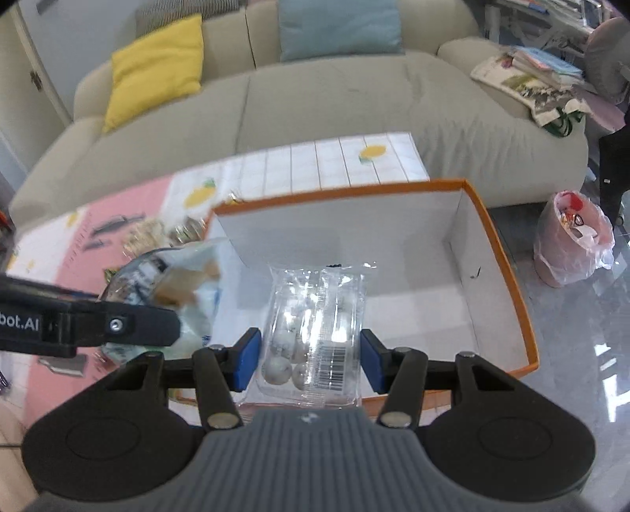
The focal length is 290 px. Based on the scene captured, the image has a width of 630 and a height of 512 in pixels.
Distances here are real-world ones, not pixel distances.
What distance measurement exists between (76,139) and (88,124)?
0.119 meters

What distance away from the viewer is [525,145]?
1.818ft

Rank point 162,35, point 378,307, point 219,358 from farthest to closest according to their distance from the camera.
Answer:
1. point 162,35
2. point 378,307
3. point 219,358

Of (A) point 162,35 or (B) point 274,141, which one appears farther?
(A) point 162,35

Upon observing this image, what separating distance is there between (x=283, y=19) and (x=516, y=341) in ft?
3.700

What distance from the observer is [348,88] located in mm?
653

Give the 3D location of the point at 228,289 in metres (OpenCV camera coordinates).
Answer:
(-0.101, 0.028, 0.346)

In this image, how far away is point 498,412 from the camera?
5.3cm

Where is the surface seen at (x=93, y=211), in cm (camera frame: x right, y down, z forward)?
(-54.4, -13.4, 57.8)

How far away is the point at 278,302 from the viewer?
0.149 metres

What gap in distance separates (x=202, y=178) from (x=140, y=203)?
151 mm

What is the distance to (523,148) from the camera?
22.00 inches

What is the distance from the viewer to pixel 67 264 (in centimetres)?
48.9

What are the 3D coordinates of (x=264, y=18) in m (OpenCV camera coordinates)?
(-0.182, -0.961, 0.837)

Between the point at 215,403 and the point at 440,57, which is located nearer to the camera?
the point at 215,403

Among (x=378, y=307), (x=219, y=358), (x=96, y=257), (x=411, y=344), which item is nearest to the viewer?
(x=219, y=358)

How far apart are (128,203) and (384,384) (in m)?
0.657

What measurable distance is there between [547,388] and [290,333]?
2.678 ft

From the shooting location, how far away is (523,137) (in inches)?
21.56

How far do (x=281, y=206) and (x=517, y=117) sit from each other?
709 mm

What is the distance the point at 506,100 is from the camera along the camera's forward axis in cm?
58.5

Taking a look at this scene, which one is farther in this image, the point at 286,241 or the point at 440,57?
the point at 440,57

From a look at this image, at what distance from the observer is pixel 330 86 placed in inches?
26.48
